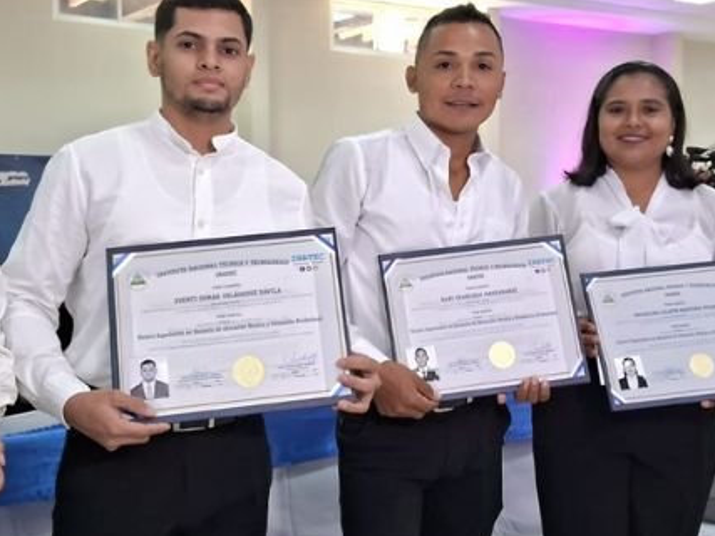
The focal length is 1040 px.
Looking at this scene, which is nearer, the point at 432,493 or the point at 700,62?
the point at 432,493

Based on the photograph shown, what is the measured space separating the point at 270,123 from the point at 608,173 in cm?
778

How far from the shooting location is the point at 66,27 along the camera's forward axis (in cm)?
908

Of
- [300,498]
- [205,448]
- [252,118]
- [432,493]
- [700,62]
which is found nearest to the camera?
[205,448]

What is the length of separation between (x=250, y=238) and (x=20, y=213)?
6.50 metres

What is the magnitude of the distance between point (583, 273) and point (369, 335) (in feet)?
1.71

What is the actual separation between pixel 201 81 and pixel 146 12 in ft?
27.0

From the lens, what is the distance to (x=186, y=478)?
1.72 m

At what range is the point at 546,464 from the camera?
7.79ft

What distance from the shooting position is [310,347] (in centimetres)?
179

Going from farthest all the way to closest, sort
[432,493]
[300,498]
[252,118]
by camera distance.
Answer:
[252,118] > [300,498] > [432,493]

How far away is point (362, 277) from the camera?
7.16ft

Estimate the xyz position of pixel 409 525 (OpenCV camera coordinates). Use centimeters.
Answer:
(10, 50, 204)

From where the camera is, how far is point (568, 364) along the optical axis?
2130mm

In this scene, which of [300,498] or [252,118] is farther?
[252,118]

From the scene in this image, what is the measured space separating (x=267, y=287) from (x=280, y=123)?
28.5 feet

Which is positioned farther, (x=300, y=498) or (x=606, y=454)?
(x=300, y=498)

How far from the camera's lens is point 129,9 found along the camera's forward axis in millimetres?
9542

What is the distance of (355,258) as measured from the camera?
86.5 inches

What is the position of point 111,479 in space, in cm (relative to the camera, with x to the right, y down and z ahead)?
(-41, 35, 170)

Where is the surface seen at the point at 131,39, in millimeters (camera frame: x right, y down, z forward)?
(-2084, -2109, 9471)

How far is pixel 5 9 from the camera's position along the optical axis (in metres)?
8.74

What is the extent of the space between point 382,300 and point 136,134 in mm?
603
